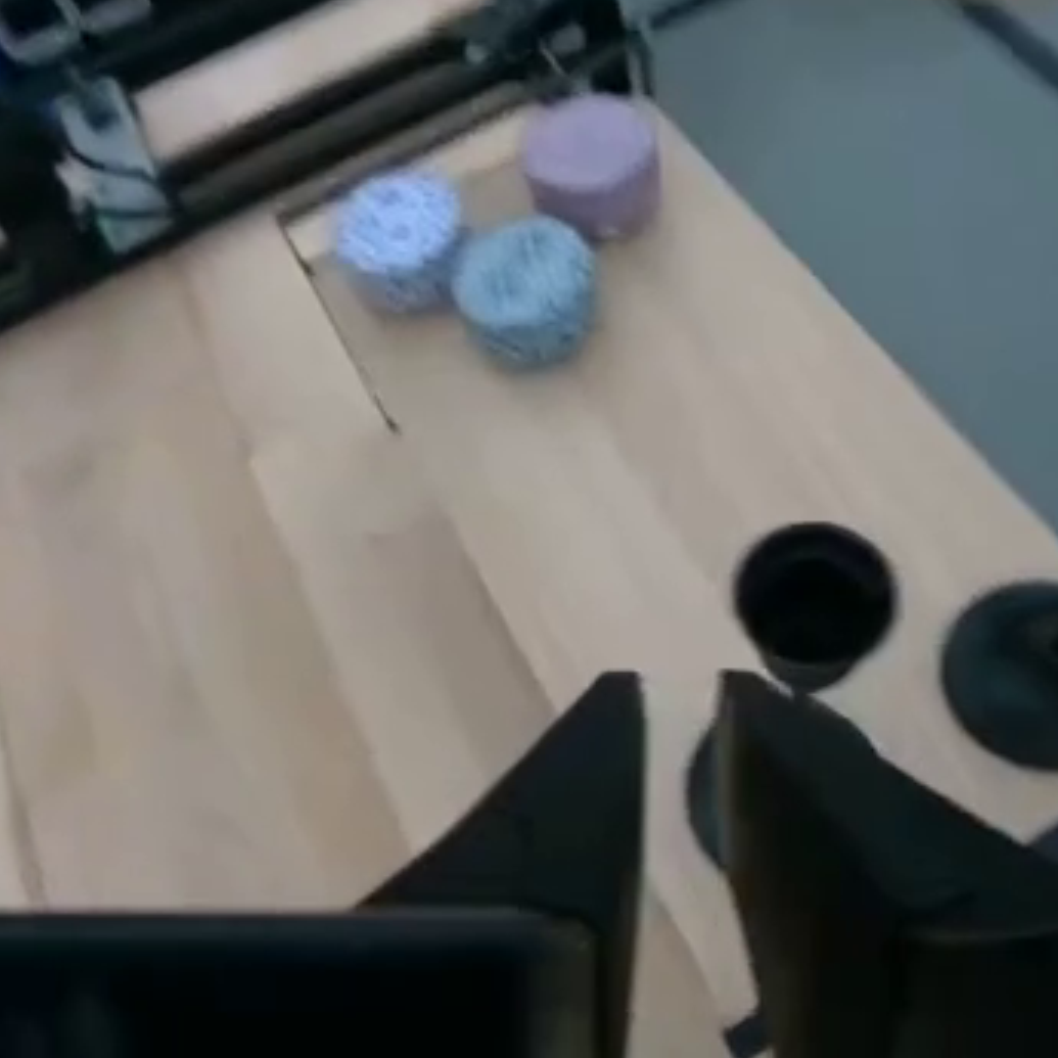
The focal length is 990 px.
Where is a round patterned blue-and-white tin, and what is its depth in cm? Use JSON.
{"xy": [525, 277], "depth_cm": 41.8}
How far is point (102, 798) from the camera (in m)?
0.54
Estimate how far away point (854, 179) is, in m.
1.80
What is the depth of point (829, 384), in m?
0.42
